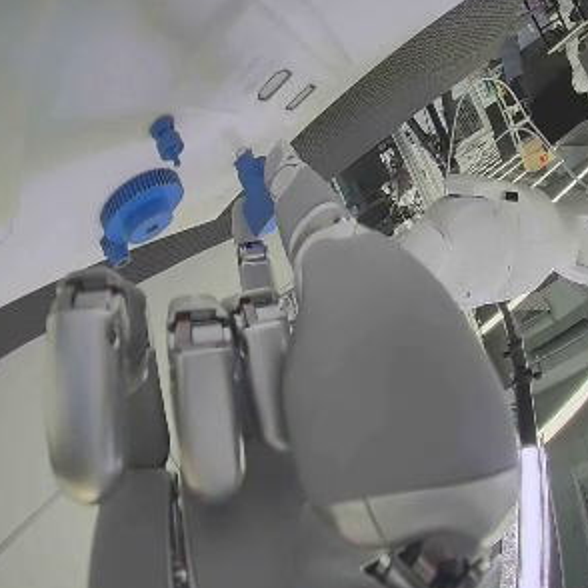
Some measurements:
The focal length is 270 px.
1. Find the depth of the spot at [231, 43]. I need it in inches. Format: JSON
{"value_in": 3.9}
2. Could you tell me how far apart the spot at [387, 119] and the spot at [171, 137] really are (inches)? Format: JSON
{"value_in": 16.0}
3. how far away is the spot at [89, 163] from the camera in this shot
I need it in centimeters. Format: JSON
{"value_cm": 10.6}
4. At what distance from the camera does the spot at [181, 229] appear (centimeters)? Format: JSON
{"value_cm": 28.4}
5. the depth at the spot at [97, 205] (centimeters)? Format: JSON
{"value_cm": 14.0}
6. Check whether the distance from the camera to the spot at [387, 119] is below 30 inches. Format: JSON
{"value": true}
